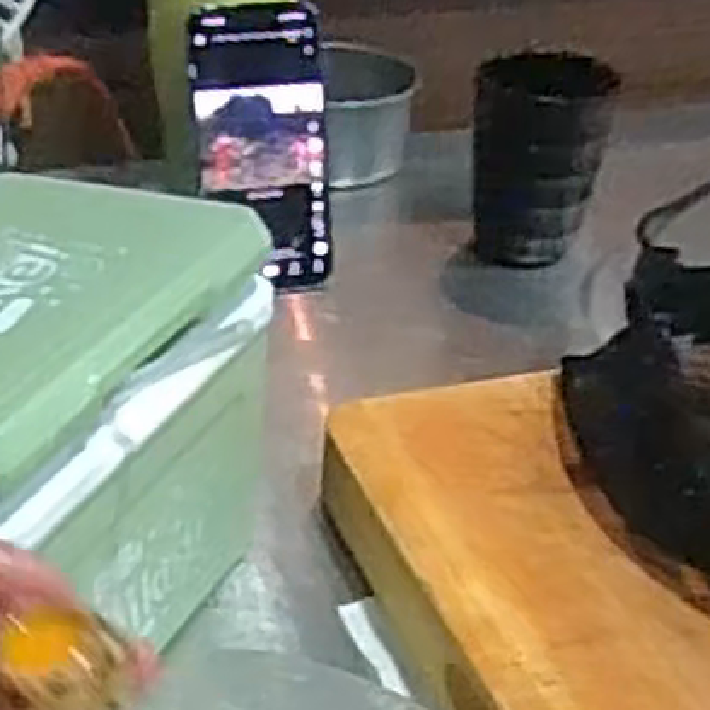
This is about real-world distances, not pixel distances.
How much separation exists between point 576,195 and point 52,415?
0.468m

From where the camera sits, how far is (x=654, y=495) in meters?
0.527

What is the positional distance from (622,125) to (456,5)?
0.537 feet

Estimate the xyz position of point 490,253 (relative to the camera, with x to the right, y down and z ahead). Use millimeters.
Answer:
(79, -59, 784)

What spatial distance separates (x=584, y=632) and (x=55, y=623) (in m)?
0.273

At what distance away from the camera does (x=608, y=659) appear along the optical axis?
44.8 centimetres

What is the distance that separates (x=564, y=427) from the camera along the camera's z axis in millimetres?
560

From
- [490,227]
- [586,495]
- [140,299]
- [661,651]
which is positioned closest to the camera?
[140,299]

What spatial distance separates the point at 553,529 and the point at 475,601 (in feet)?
0.183

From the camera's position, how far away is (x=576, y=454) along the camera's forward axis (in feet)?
1.797

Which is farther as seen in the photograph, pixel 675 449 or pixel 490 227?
pixel 490 227

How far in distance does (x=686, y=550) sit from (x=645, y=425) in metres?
0.066

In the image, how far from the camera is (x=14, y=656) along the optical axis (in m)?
0.219

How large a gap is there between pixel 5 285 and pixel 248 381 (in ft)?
0.324

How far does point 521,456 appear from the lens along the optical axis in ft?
1.782

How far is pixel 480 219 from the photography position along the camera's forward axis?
0.780 m

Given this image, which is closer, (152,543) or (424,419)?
(152,543)

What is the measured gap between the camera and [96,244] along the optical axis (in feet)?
1.472

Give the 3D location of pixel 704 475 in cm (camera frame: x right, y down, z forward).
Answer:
(13.8, 4.8, 53.0)

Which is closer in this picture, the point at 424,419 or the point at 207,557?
the point at 207,557

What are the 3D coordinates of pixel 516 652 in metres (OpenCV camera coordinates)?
(0.055, 0.102, 0.447)

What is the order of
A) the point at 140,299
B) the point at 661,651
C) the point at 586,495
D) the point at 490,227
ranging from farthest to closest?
the point at 490,227
the point at 586,495
the point at 661,651
the point at 140,299

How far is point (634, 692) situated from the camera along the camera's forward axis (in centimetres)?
43.7
